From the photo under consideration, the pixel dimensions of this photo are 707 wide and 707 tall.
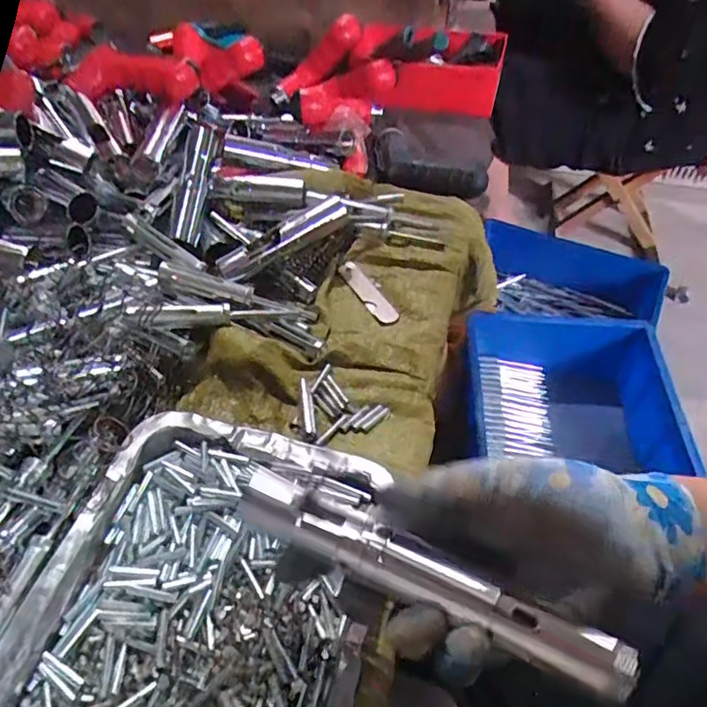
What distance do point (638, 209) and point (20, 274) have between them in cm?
148.9

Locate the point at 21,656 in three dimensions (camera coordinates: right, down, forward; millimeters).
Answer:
(-170, 155, 286)

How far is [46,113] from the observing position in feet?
1.76

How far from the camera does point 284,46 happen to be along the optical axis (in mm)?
836

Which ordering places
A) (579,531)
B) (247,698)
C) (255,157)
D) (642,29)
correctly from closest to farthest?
(579,531), (247,698), (255,157), (642,29)

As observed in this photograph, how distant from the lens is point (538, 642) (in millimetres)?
227

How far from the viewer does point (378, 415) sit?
0.41 meters

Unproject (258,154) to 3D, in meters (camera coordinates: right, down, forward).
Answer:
(-0.095, -0.199, 0.561)

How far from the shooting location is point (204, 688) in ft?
0.95

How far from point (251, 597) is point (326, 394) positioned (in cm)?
15.5

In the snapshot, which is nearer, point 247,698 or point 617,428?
point 247,698

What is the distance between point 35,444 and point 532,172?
1.61m

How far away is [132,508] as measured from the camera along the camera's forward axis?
1.133 feet

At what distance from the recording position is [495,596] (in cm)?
23.5

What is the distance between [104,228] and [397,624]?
41.1 cm

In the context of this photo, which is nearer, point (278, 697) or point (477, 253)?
point (278, 697)

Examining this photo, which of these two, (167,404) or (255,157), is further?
(255,157)

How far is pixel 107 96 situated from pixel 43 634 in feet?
1.70

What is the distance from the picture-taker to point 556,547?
24.4 centimetres

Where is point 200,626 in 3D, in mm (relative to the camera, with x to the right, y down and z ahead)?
(-85, 151, 308)

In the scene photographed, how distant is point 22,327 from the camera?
0.39m

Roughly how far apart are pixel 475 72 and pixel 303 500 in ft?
1.99

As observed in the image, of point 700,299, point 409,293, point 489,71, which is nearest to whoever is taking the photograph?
point 409,293
